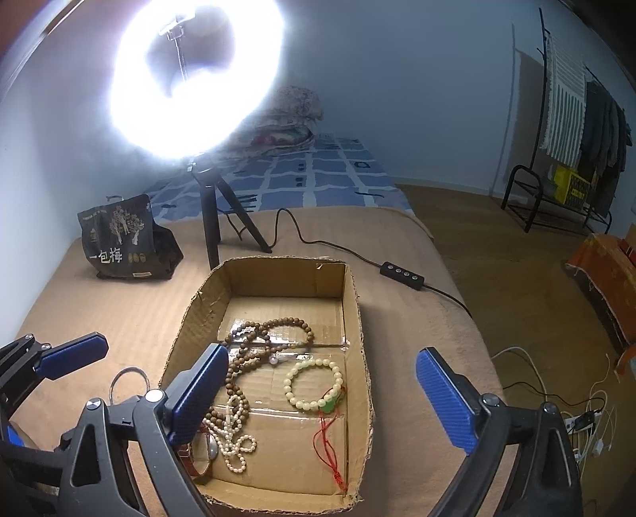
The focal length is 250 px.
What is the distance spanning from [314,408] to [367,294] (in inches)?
6.94

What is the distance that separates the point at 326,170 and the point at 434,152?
109.5 cm

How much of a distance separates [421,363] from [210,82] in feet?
1.101

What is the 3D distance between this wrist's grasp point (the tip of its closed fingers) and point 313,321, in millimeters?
166

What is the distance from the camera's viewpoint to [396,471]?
6.45 inches

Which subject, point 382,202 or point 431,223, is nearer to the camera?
point 382,202

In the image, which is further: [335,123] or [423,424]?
[335,123]

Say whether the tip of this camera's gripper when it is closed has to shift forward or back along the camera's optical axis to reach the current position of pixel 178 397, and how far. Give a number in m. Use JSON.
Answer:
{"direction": "back", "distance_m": 0.061}

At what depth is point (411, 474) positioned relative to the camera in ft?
0.523

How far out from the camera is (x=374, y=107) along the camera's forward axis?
123.5 centimetres

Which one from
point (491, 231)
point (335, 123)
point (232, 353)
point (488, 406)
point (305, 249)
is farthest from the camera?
point (335, 123)

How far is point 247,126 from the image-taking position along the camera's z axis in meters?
0.877

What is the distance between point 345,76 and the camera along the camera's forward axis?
1100 millimetres

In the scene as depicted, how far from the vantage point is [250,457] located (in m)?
0.172

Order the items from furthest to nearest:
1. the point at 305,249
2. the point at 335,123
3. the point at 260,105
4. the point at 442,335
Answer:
1. the point at 335,123
2. the point at 260,105
3. the point at 305,249
4. the point at 442,335

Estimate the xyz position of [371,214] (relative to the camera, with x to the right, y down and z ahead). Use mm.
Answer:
(112, -137, 518)

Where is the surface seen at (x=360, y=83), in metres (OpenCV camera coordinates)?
(0.245, -1.167, 1.129)

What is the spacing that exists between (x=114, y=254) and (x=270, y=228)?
32.5cm

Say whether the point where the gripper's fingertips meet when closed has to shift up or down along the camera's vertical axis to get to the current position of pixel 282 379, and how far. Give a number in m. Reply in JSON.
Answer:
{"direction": "down", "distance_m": 0.072}

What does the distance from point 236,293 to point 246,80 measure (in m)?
0.273

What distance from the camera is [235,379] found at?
0.234 metres

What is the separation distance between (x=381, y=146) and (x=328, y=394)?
1.588 m

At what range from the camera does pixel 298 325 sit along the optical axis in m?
0.286

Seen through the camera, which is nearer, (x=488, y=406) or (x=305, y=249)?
(x=488, y=406)

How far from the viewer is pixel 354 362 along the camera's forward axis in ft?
0.718

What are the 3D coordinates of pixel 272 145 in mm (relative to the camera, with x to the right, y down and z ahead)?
(-211, -575, 955)

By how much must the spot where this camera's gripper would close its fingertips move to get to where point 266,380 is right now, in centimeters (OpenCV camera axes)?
(-5.7, 7.3, 10.8)
